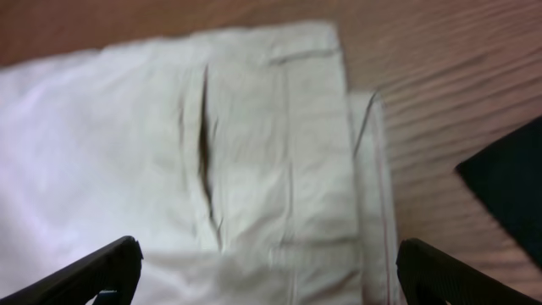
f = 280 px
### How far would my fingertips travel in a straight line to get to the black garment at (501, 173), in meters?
0.160m.

